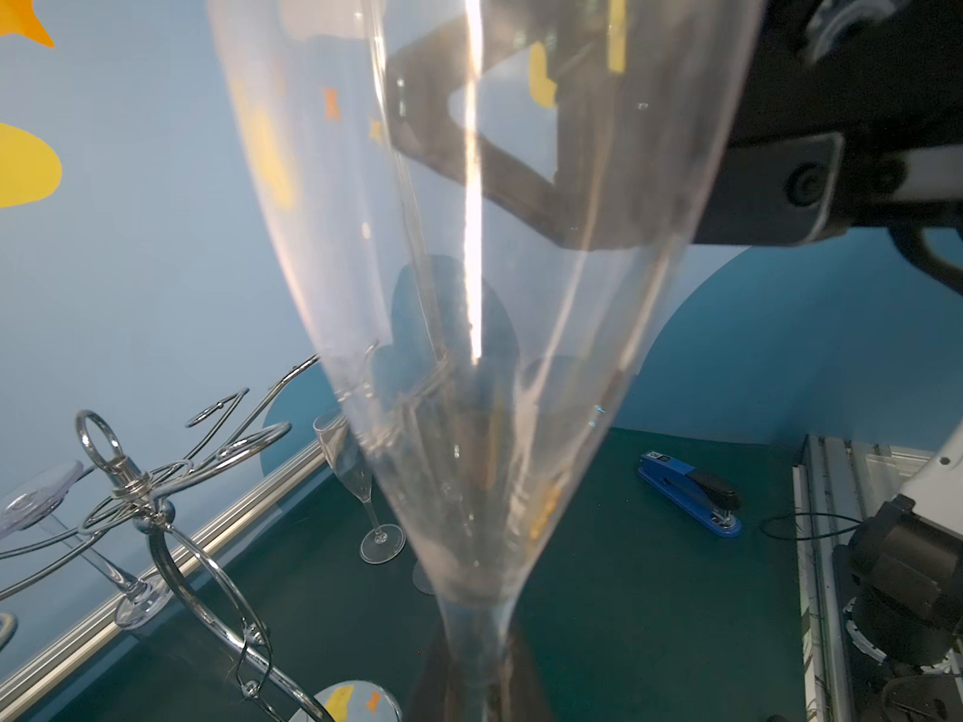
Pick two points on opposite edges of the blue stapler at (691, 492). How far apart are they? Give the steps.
True size ≈ 5.7 cm
Edges: (681, 507), (707, 472)
Apparent size = √((707 − 681)² + (507 − 472)²) = 44 px
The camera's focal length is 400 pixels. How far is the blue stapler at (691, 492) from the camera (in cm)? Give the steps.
Depth = focal length × true size / apparent size = 400 × 5.7 / 44 = 51.8 cm
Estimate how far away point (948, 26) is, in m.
0.072
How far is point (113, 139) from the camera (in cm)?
46.4
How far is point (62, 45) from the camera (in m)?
0.424
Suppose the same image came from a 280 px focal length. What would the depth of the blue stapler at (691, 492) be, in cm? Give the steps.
Depth = focal length × true size / apparent size = 280 × 5.7 / 44 = 36.3 cm
